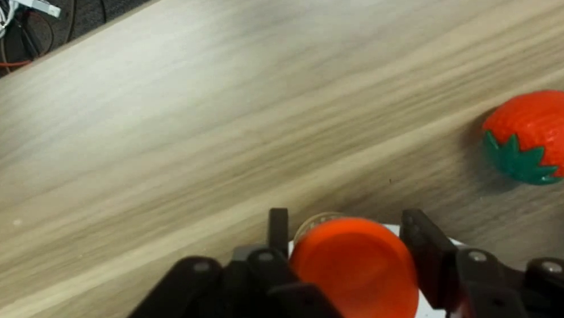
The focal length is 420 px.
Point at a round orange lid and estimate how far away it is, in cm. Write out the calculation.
Location: (356, 276)
Endpoints: (314, 227), (414, 316)
Size in the image = sqrt((414 - 314)^2 + (316 - 227)^2) = 134 px
True size: about 4.9 cm
Depth = focal length * true size / size in the image = 420 * 4.9 / 134 = 15.4 cm
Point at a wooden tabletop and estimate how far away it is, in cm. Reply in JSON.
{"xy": [133, 157], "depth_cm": 23.7}
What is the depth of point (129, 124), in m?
0.233
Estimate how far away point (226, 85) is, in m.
0.227
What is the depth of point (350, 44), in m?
0.222
